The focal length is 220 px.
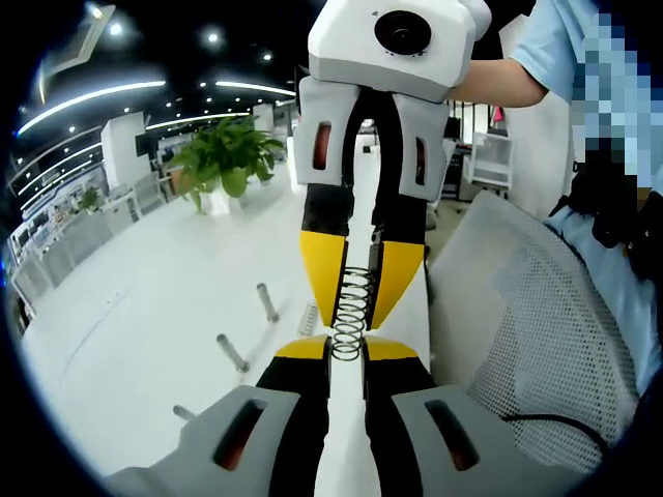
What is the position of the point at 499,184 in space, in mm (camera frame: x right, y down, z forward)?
(1584, -564, 1723)

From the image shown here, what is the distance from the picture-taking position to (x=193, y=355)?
0.203 metres

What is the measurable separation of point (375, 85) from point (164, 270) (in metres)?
0.514

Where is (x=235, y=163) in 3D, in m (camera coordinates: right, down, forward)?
(-0.294, -0.218, 0.535)

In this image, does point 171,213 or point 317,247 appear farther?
point 171,213

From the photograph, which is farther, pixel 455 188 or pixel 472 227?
pixel 455 188

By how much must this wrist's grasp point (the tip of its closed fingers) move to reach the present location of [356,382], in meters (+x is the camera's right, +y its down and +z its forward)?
(0.012, 0.083, 0.071)

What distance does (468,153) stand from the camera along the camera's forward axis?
213.0 centimetres

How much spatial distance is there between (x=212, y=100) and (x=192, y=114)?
2.130 ft

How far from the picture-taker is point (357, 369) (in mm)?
201

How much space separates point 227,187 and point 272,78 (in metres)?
5.233

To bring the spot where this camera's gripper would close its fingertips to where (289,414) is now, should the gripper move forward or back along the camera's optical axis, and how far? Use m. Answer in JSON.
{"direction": "back", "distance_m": 0.067}

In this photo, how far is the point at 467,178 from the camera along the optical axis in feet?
6.193

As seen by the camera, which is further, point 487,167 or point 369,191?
point 487,167

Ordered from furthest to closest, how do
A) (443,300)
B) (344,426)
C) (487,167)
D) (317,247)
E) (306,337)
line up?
(487,167) → (443,300) → (306,337) → (344,426) → (317,247)

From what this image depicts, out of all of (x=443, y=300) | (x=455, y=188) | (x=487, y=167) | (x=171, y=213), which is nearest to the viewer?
(x=443, y=300)

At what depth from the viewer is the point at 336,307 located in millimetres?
99

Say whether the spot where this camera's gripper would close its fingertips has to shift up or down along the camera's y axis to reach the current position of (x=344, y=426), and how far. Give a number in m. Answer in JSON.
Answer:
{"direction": "down", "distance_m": 0.108}

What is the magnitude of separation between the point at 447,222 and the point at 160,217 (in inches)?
92.68

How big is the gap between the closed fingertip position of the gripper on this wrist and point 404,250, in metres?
0.062

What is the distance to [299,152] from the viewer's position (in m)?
0.097

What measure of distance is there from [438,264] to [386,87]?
285mm

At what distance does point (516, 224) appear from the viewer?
189 millimetres

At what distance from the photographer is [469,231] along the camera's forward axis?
26.6 centimetres

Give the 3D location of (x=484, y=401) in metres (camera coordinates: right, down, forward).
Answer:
(0.132, 0.147, 0.128)

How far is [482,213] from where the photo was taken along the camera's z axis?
0.247 meters

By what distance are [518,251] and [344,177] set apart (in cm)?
21.4
